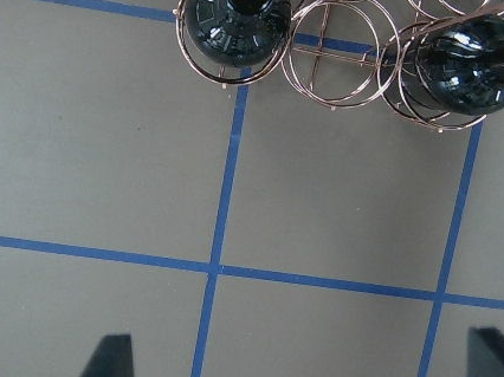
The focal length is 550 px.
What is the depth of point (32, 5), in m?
0.50
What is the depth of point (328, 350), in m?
0.57
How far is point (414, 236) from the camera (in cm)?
56.1
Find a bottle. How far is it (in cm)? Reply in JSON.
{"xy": [238, 4], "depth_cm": 26.7}
